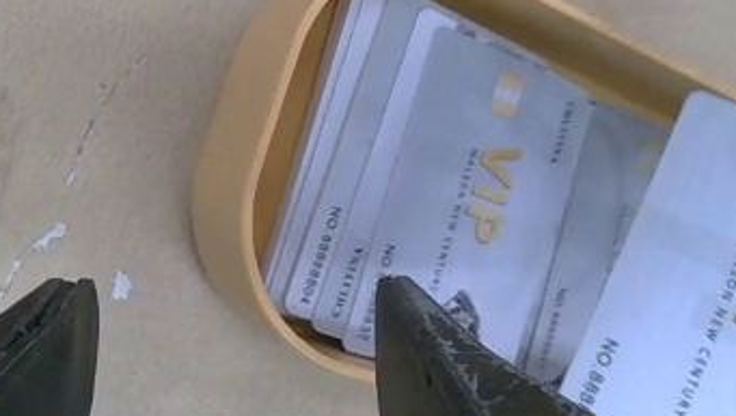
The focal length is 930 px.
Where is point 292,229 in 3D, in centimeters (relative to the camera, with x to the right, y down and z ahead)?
(-1.9, 0.5, 22.4)

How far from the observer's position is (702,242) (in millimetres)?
191

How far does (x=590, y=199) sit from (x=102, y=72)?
149mm

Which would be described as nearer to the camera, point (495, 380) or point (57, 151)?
point (495, 380)

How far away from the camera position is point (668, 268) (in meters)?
0.191

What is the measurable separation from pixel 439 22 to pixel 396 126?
0.029 meters

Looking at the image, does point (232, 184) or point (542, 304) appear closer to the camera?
point (232, 184)

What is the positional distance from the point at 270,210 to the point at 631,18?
0.146 metres

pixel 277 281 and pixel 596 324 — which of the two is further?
pixel 277 281

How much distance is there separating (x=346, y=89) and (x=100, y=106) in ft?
0.196

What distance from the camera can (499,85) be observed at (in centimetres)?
24.6

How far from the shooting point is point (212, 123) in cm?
22.3

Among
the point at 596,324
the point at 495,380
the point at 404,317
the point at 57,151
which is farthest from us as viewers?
the point at 57,151

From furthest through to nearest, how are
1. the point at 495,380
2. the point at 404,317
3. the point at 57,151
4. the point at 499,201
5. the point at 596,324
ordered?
the point at 499,201, the point at 57,151, the point at 596,324, the point at 404,317, the point at 495,380

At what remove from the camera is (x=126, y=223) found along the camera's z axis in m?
0.225

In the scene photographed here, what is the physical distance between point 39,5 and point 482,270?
0.131m

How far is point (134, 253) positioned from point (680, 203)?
0.126 metres

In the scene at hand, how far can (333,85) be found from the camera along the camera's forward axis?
8.84 inches

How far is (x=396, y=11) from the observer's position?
0.229m

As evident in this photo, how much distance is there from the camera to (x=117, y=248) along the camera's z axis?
0.736 feet

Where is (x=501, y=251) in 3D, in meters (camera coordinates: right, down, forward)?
(0.035, 0.011, 0.252)

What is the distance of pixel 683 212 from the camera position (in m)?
0.194

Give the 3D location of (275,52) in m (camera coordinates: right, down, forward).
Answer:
(-0.021, -0.034, 0.202)
